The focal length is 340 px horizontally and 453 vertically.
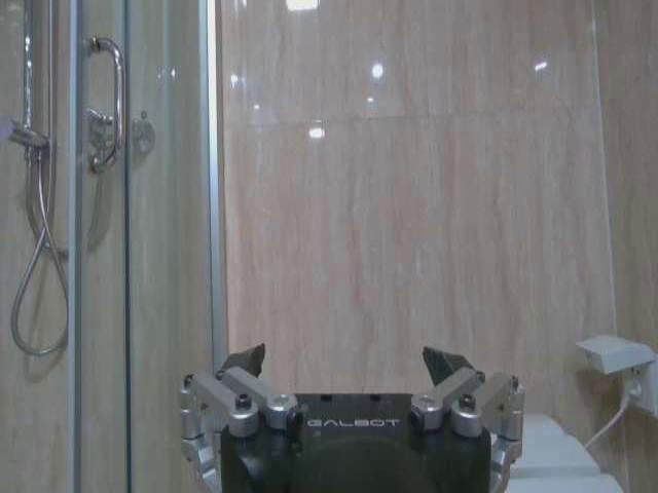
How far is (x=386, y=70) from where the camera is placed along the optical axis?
0.952 meters

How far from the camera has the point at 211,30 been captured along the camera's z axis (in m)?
0.927

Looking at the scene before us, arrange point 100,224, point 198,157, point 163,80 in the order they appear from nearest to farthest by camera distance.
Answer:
point 100,224 → point 163,80 → point 198,157

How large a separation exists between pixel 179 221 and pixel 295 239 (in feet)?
0.995

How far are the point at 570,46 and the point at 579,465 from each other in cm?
85.3

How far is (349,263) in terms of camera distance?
2.991 ft

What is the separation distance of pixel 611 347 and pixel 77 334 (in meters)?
1.043

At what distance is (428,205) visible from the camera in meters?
0.925

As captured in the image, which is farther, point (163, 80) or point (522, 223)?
point (522, 223)

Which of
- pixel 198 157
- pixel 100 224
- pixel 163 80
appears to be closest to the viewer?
pixel 100 224

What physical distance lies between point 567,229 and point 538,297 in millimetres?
164

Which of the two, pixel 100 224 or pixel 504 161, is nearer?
pixel 100 224

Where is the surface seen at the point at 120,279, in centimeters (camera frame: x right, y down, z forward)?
(-31.1, 3.2, 49.8)

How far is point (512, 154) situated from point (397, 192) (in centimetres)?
33.4

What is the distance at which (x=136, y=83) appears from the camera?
56.4cm

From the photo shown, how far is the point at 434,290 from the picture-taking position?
0.903 metres

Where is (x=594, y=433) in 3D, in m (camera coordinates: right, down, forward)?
(0.680, 0.352, 0.847)

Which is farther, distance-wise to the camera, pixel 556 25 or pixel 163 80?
pixel 556 25

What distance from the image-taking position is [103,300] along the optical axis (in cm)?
46.5

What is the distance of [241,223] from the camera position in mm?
926

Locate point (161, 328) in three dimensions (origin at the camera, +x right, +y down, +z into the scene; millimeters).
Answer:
(-313, 108, 625)

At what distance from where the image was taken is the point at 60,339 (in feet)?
2.838

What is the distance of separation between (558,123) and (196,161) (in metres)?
0.989
